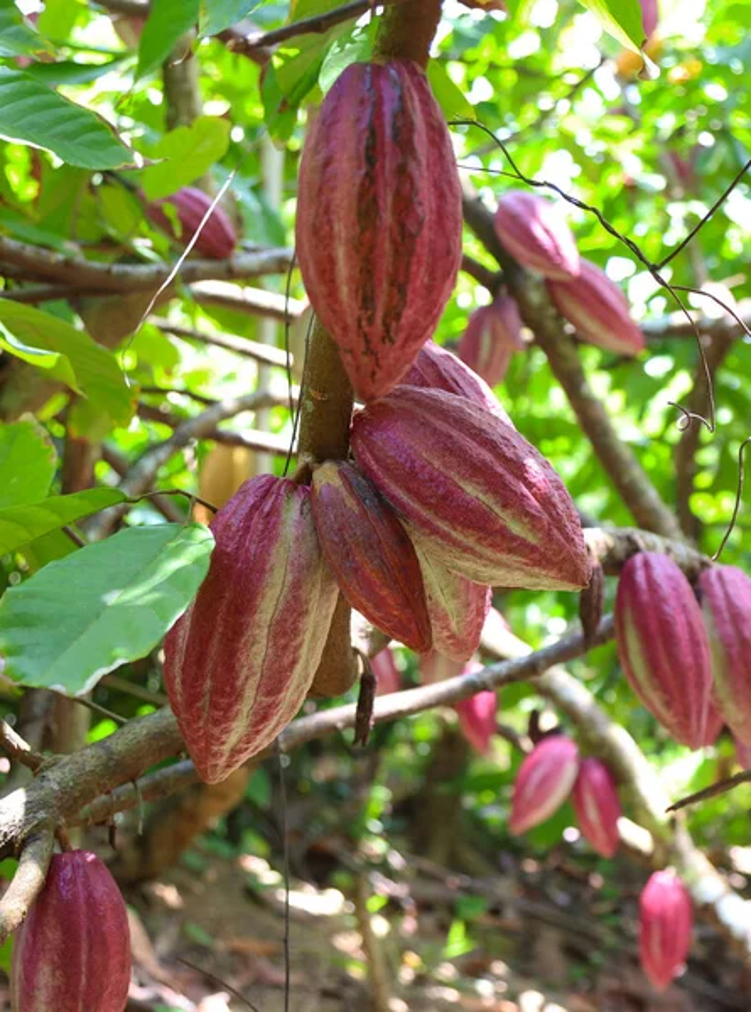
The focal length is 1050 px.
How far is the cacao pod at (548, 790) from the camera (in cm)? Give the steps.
Opposite edges: (566, 736), (517, 834)
True span ≈ 17.8 cm
Apparent span = sqrt((566 - 517)^2 + (834 - 736)^2) = 110 px
Distance = focal length * true span / apparent span = 1050 * 17.8 / 110 = 169.9 cm
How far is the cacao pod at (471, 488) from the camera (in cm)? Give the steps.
Opposite edges: (395, 386), (581, 589)
True span ≈ 16.3 cm
Apparent span = sqrt((581 - 395)^2 + (589 - 386)^2) = 275 px
Distance = focal length * true span / apparent span = 1050 * 16.3 / 275 = 62.2 cm
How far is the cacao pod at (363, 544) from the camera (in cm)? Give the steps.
Opposite edges: (325, 462), (419, 651)
True span ≈ 12.4 cm
Apparent span = sqrt((419 - 325)^2 + (651 - 462)^2) = 211 px
Distance = focal length * true span / apparent span = 1050 * 12.4 / 211 = 61.7 cm
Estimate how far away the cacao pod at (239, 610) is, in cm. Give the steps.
Opposite edges: (308, 485), (196, 772)
True span ≈ 18.1 cm
Apparent span = sqrt((308 - 196)^2 + (772 - 485)^2) = 308 px
Distance = focal length * true span / apparent span = 1050 * 18.1 / 308 = 61.7 cm
